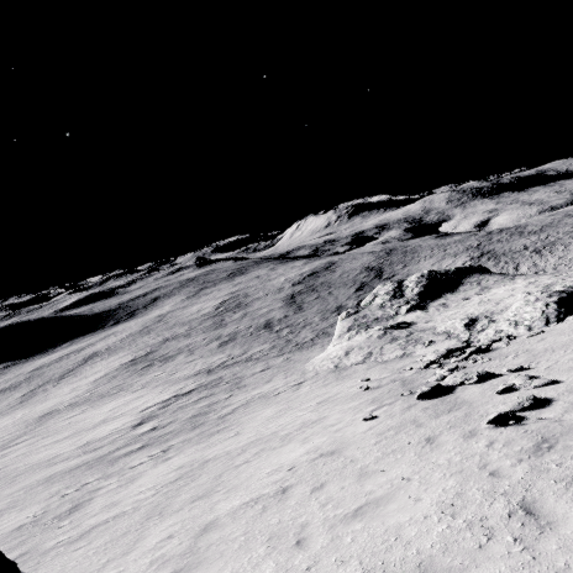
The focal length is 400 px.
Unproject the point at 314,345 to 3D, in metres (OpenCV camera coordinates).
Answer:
(3.18, 6.87, 45.31)

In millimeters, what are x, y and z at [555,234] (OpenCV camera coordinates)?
(46612, -8904, 69735)

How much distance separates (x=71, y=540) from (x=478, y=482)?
11853 mm

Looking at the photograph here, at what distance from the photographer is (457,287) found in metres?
43.9

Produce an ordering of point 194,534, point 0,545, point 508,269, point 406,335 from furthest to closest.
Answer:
point 508,269, point 406,335, point 0,545, point 194,534

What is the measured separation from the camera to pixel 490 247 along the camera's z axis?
73647mm

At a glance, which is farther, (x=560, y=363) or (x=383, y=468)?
(x=560, y=363)

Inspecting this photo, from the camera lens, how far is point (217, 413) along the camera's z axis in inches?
987

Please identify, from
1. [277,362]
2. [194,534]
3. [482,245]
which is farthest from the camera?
[482,245]

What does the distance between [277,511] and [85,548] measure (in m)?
5.92

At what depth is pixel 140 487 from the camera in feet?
49.1

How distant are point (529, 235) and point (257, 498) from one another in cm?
8034

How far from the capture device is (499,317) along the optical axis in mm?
26941

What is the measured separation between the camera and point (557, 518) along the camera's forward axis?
611 cm

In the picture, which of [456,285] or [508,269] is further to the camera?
[508,269]

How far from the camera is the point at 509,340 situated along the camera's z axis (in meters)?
22.1

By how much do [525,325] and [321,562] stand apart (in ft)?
71.4

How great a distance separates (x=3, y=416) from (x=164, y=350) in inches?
975

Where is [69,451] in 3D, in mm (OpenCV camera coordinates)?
(-14468, 11074, 25870)

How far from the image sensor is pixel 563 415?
958cm

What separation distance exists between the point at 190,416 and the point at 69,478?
800cm

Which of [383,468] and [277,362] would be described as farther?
[277,362]

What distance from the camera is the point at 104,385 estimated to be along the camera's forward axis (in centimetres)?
5374
